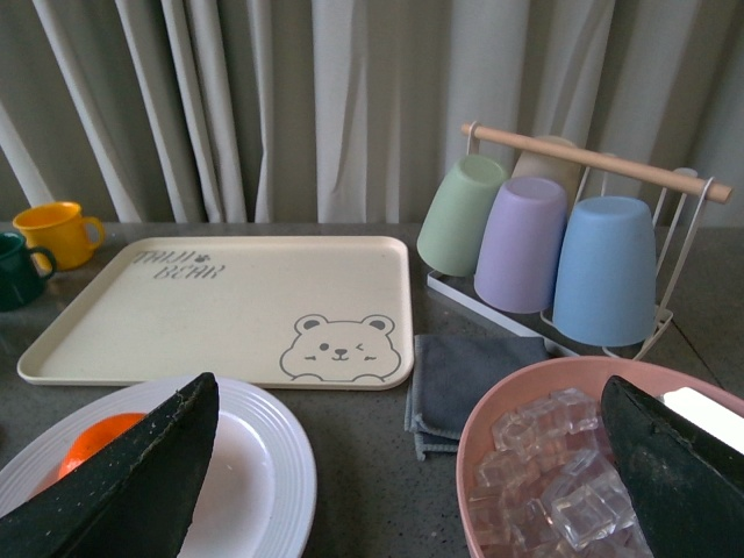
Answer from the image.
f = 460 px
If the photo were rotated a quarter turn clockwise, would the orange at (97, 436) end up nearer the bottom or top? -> Top.
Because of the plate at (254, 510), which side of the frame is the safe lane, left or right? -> Right.
